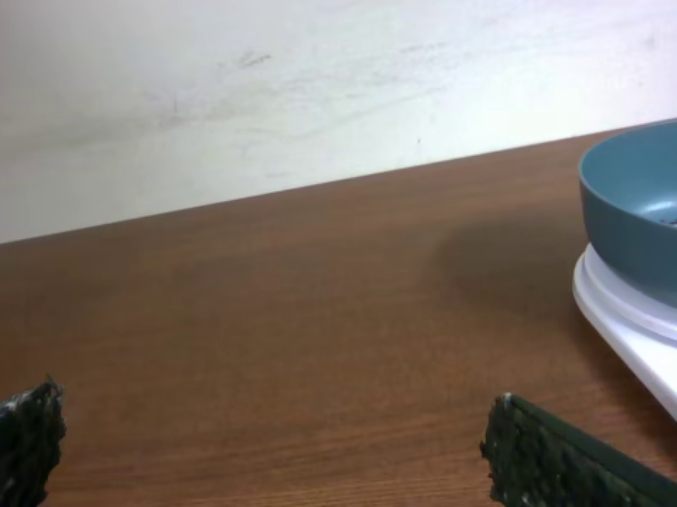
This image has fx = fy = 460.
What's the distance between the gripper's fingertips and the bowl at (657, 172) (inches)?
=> 14.6 inches.
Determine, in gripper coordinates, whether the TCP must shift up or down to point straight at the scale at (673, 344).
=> Down.
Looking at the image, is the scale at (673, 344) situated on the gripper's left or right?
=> Right.
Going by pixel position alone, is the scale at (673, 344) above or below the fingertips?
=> Above.
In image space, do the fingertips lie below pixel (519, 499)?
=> No.
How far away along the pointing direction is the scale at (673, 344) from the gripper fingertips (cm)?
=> 14.1 centimetres.
